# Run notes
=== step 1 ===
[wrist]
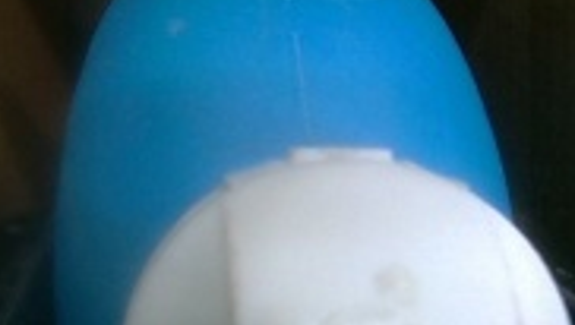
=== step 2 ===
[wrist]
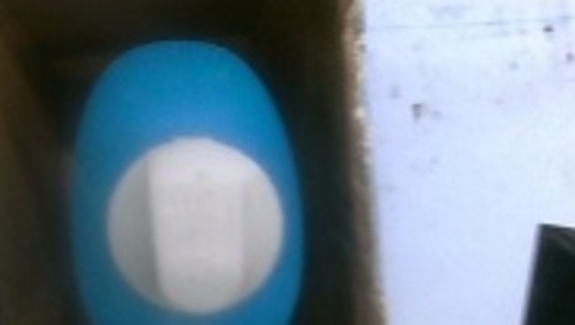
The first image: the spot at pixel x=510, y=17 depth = 0.11 m
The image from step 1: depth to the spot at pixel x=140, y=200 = 0.07 m
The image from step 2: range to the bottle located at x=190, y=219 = 0.12 m
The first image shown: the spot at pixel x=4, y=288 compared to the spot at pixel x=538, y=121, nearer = the spot at pixel x=4, y=288
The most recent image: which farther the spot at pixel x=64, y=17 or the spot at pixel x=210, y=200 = the spot at pixel x=64, y=17
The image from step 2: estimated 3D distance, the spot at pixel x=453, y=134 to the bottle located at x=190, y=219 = 0.24 m
